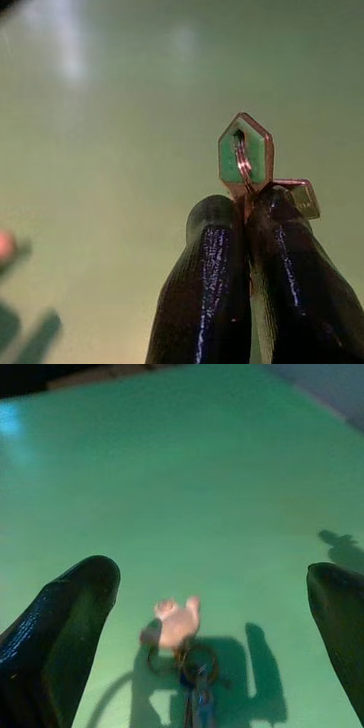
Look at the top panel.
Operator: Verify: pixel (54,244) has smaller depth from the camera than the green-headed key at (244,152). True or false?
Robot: False.
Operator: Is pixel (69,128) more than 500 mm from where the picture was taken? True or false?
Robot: False.
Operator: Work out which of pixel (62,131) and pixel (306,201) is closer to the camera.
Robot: pixel (306,201)
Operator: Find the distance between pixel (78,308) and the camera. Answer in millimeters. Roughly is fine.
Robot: 186
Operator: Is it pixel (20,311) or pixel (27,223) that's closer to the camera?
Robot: pixel (20,311)
